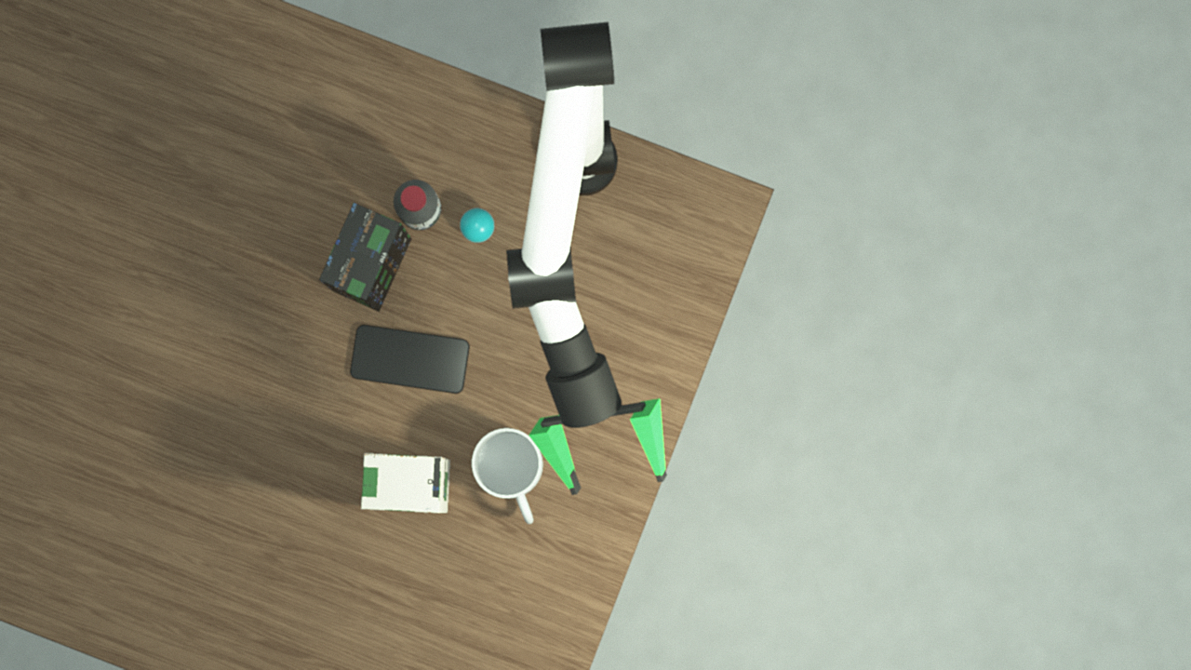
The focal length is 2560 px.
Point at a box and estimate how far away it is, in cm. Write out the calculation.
Location: (405, 483)
Edge pixels: (363, 481), (448, 485)
Size in pixels = sqrt((448 - 363)^2 + (485 - 481)^2) = 85 px
Actual size ≈ 10.0 cm
Distance from the camera = focal length * actual size / size in pixels = 2560 * 10.0 / 85 = 301.2 cm
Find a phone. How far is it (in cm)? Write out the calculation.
Location: (409, 358)
Edge pixels: (352, 350), (466, 367)
Size in pixels = sqrt((466 - 352)^2 + (367 - 350)^2) = 115 px
Actual size ≈ 14.3 cm
Distance from the camera = focal length * actual size / size in pixels = 2560 * 14.3 / 115 = 318.3 cm
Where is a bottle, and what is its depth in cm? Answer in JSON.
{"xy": [417, 205], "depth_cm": 309.2}
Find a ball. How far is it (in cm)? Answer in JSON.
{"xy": [476, 225], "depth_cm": 316.0}
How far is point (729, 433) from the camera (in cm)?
395.3
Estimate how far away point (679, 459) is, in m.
3.951
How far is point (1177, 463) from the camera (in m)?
3.950
